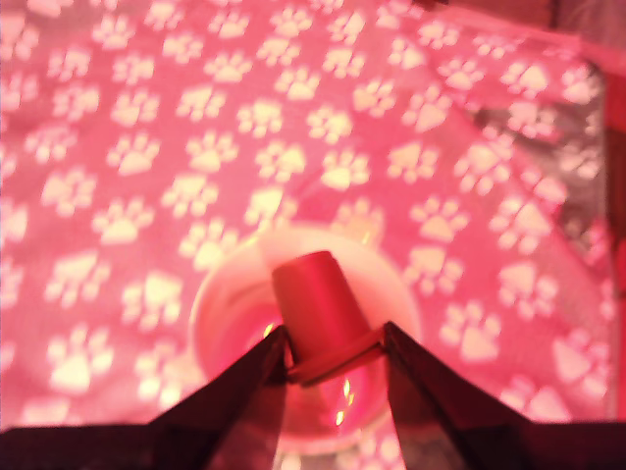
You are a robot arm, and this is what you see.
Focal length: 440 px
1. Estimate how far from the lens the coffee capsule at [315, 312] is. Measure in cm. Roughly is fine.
12 cm.
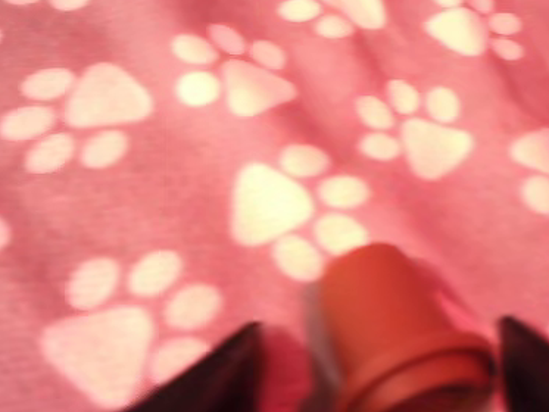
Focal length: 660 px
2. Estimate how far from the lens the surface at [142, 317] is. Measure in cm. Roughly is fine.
14 cm.
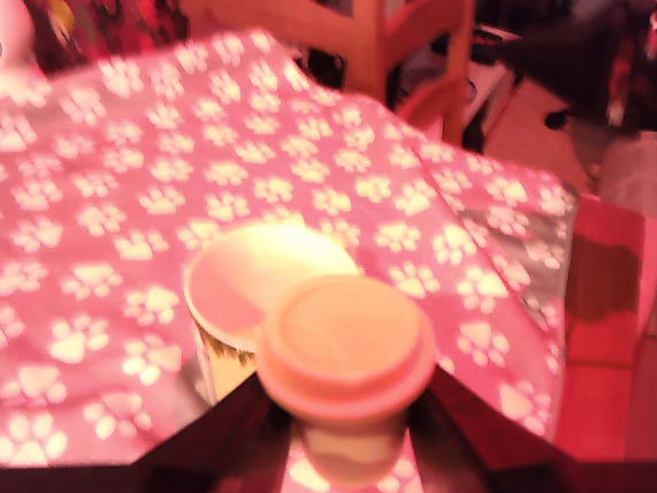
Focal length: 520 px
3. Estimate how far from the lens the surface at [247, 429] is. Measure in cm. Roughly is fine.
9 cm.
